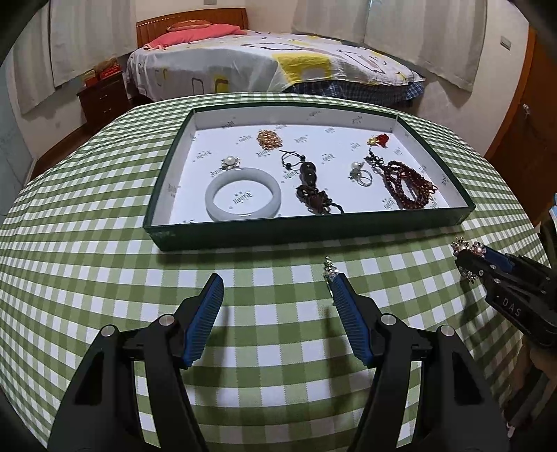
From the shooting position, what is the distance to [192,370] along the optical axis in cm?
10.6

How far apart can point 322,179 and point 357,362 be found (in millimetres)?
174

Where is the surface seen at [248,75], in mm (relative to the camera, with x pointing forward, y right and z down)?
(472, -82, -397)

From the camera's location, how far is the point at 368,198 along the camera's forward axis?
0.21 m

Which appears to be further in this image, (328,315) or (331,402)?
(328,315)

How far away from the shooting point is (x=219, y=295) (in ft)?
0.35

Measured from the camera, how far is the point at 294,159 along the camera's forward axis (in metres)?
0.24

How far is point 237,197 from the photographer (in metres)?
0.20

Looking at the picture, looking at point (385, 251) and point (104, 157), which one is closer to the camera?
point (385, 251)

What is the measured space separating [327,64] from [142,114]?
0.52 meters

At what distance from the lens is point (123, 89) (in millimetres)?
1231

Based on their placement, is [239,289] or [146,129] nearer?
[239,289]

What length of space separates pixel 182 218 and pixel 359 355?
17.0cm

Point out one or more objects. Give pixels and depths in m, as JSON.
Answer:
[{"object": "jewelry tray", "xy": [313, 229], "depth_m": 0.156}, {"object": "small crystal brooch", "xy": [330, 271], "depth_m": 0.153}]

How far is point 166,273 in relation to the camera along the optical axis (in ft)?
0.48

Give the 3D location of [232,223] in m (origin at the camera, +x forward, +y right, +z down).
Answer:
(0.137, -0.030, -0.001)

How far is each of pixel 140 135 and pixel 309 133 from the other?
27.6cm

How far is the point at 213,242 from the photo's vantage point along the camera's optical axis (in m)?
0.15
